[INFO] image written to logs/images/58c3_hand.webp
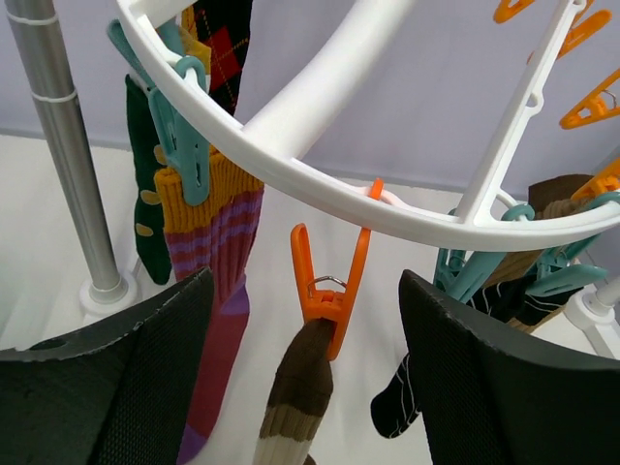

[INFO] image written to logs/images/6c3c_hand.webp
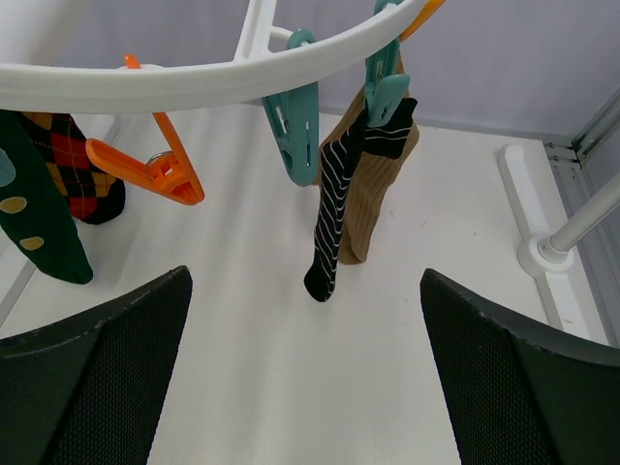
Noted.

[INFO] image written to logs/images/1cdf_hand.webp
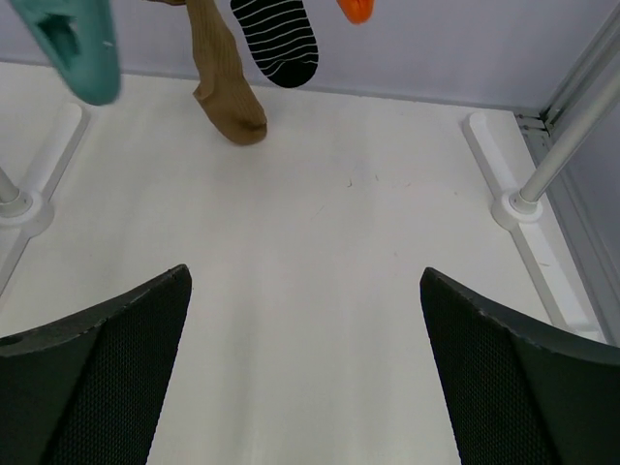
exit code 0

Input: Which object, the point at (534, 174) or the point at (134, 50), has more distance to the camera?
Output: The point at (134, 50)
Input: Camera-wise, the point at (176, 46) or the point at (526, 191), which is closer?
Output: The point at (526, 191)
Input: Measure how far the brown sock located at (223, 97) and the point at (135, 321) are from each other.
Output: Roughly 16.3in
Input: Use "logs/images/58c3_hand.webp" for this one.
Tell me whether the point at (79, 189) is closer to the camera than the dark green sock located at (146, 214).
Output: Yes
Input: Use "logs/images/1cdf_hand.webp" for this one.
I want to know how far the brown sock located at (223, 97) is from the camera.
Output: Roughly 18.3in
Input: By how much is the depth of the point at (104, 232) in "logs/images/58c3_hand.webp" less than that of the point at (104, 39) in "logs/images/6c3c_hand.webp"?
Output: 10.0in
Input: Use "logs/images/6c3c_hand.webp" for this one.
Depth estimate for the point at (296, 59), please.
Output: Roughly 5.0in
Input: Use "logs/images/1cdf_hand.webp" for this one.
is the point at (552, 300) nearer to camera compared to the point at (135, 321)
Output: No
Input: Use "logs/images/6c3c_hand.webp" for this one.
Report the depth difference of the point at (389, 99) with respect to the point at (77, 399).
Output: Roughly 4.5in
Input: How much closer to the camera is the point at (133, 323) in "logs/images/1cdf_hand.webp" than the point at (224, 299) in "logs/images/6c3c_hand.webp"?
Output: 12.7in
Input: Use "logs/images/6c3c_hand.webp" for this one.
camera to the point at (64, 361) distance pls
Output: Roughly 2.9in
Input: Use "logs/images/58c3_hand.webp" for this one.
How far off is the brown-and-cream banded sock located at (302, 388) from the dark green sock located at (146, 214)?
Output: Roughly 9.6in
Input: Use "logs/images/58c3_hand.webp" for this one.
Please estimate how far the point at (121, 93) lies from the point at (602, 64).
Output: Roughly 26.5in
